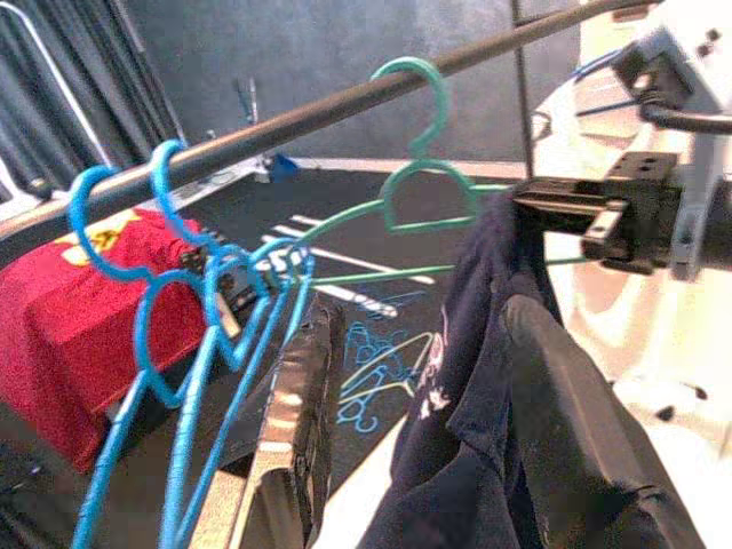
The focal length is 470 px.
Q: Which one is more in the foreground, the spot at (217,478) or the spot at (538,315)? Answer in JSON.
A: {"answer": "spot at (217,478)"}
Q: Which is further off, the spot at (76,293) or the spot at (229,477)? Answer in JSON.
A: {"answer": "spot at (76,293)"}
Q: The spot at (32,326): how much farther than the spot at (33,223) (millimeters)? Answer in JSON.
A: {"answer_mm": 903}
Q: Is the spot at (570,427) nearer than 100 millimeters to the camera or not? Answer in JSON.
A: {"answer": true}
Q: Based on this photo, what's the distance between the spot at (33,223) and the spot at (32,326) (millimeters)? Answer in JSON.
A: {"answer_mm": 1127}
